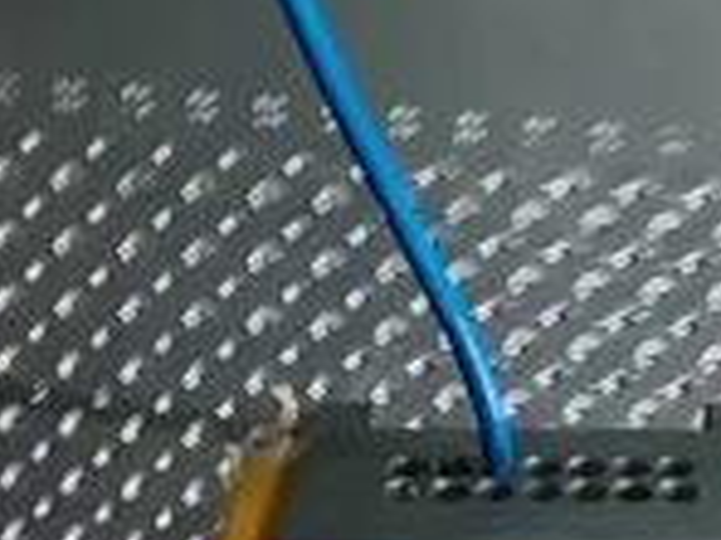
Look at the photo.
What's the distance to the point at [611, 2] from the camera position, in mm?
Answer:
410 millimetres
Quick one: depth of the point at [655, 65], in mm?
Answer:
413 millimetres
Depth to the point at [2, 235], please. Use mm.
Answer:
465 millimetres
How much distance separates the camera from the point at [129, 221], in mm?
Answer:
456 millimetres
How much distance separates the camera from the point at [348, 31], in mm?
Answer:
426 millimetres
